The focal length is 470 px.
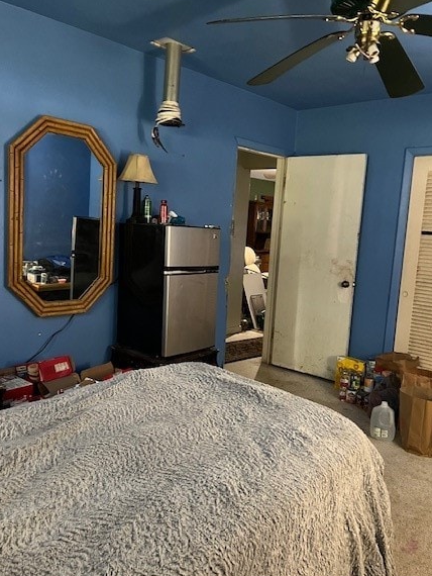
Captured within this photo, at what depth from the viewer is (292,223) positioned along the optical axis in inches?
173

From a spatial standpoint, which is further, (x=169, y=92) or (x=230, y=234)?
(x=230, y=234)

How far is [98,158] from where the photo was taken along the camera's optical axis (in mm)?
2991

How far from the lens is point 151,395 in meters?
1.70

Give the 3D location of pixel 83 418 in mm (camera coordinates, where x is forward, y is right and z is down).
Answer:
(1457, -413, 407)

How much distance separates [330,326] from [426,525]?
2.18m

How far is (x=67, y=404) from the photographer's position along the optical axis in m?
1.56

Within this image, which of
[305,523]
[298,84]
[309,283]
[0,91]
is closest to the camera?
[305,523]

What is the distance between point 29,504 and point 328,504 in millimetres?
772

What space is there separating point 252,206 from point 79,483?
6.82 metres

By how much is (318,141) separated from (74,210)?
7.98 ft

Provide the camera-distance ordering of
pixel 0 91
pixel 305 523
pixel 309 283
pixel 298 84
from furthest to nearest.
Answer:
1. pixel 309 283
2. pixel 298 84
3. pixel 0 91
4. pixel 305 523

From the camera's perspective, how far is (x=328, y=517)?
1274mm

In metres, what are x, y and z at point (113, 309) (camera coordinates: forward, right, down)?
(3.22, -0.70, 0.15)

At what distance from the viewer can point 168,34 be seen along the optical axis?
9.20 ft

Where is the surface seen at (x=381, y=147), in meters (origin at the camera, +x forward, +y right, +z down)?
(3.90, 1.37, -1.17)

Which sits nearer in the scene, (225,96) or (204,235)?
(204,235)

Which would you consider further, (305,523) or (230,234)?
(230,234)

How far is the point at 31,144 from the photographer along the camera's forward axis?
8.84 ft

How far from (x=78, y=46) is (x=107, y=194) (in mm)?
870

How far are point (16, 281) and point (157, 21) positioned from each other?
1664mm

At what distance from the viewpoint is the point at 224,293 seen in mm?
3954

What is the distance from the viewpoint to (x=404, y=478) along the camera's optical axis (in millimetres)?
2556
